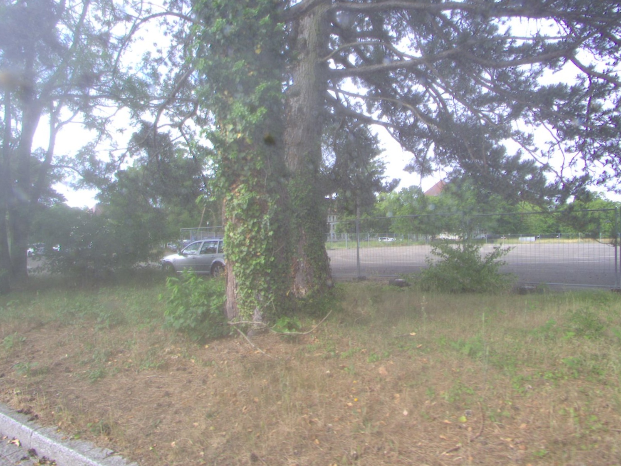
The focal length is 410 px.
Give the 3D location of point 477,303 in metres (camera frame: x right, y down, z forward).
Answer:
(3.09, 1.25, 7.48)

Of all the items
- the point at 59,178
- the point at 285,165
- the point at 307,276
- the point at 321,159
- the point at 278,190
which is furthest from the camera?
the point at 59,178

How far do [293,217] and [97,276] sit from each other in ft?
30.5

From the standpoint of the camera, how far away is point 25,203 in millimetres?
11660

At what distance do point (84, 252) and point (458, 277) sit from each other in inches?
396

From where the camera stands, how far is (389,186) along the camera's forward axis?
1541 centimetres

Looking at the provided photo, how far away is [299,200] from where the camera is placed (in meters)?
7.01

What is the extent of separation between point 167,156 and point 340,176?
225 inches

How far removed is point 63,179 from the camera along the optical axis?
1540 centimetres

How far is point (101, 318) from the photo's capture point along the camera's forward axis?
5941 mm

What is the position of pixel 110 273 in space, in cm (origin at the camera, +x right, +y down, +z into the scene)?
(-586, 114, 1201)

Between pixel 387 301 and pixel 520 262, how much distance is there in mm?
17053

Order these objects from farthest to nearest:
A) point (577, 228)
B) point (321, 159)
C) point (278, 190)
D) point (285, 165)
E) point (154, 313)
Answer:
point (577, 228), point (321, 159), point (154, 313), point (285, 165), point (278, 190)

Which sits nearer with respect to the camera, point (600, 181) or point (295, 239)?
point (295, 239)

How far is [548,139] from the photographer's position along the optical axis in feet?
26.3

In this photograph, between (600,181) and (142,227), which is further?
(142,227)

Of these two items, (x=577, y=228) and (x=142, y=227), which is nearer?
(x=577, y=228)

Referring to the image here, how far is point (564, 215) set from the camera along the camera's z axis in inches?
350

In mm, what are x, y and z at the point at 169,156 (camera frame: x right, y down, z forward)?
(-3753, -1957, 11021)

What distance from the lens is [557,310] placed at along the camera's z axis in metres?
6.11

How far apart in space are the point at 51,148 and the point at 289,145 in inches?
416

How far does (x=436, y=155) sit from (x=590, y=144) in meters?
5.38

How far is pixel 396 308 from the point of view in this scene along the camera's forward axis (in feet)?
21.8
